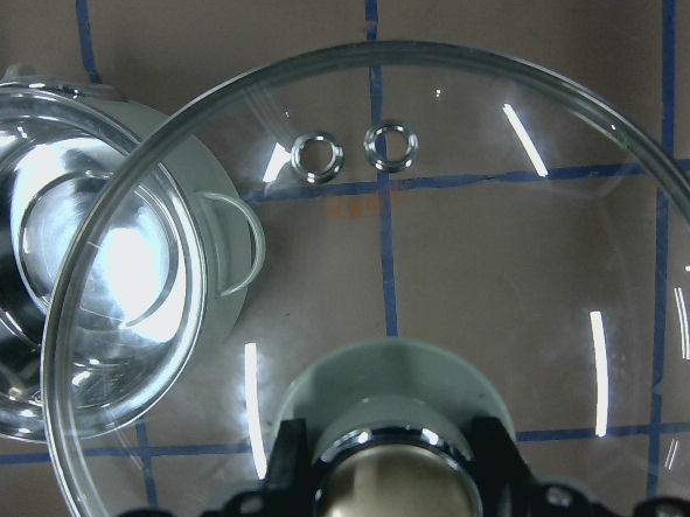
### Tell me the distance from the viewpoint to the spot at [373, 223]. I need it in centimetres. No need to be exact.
Depth: 47 centimetres.

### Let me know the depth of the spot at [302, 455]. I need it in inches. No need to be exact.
The camera is 5 inches from the spot at [302, 455].

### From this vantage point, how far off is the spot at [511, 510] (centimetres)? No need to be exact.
Maybe 11 centimetres.

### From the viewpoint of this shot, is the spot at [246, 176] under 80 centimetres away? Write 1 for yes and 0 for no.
1

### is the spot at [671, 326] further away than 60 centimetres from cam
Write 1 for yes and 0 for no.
0

